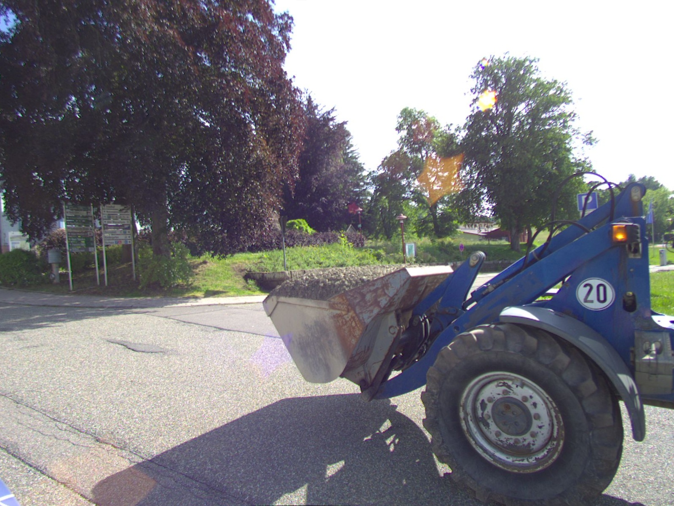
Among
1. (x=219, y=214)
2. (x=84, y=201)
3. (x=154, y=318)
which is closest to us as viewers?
(x=154, y=318)

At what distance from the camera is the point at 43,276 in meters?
14.2

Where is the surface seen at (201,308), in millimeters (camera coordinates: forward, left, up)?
(11031, 3649, -1444)

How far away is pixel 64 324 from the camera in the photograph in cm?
824

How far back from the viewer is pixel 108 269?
52.0 feet

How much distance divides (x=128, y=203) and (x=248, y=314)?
20.0 ft

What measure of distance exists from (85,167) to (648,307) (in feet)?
55.5

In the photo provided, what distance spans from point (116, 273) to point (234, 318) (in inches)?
329

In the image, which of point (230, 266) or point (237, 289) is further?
point (230, 266)

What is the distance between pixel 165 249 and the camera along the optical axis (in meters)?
16.0

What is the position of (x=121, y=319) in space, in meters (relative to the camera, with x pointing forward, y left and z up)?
(8.80, 4.70, -1.41)

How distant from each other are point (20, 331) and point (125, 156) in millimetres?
5729

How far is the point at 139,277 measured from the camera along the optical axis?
42.2ft

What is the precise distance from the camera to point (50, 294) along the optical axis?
12485 millimetres

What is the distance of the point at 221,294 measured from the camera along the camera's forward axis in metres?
13.5

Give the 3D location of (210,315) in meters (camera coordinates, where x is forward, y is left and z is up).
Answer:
(9.55, 2.94, -1.40)

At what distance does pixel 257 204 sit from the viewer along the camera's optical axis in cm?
1427

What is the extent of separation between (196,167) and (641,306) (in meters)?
12.6

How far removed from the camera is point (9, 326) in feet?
25.8

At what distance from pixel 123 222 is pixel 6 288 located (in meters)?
4.51

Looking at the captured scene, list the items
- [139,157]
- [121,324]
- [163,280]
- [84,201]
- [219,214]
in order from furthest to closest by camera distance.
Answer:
[84,201] > [219,214] > [163,280] > [139,157] > [121,324]

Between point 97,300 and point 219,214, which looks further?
point 219,214

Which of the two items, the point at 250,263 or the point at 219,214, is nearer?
the point at 219,214
